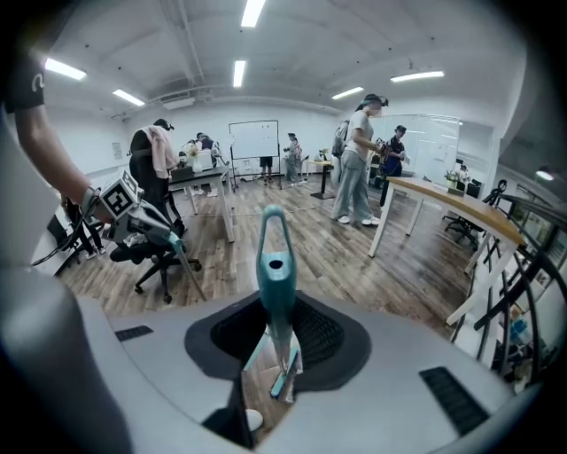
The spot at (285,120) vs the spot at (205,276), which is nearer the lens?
The spot at (205,276).

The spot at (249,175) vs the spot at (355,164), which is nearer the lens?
The spot at (355,164).

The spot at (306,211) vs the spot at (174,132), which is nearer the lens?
The spot at (306,211).

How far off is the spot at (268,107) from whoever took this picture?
3.75 meters.

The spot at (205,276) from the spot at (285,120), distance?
5.31 meters.

